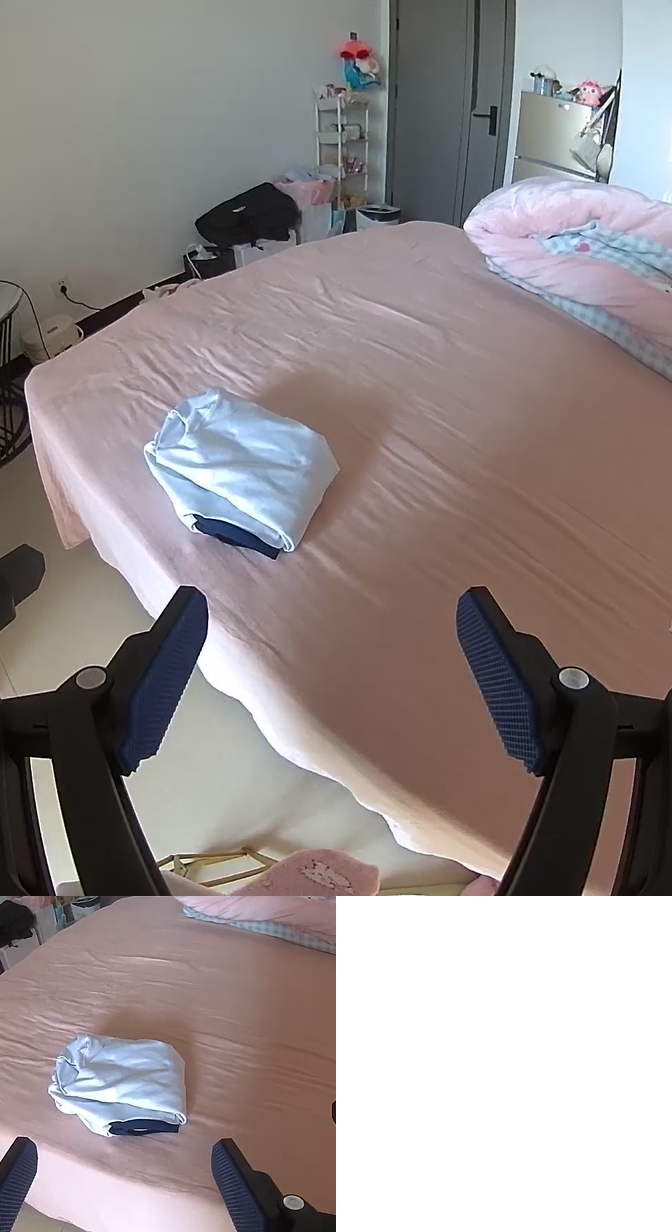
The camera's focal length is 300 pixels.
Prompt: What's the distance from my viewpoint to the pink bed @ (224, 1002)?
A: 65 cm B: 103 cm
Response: A

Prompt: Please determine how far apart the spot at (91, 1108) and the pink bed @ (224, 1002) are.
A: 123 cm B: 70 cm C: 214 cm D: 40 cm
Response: D

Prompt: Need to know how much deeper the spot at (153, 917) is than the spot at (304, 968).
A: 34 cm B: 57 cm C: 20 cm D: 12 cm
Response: A

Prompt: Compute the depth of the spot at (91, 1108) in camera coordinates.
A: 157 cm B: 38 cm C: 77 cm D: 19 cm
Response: B

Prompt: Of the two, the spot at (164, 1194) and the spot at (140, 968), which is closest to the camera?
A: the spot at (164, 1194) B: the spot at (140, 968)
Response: A

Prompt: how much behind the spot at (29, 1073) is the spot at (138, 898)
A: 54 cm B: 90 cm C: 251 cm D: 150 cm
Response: B

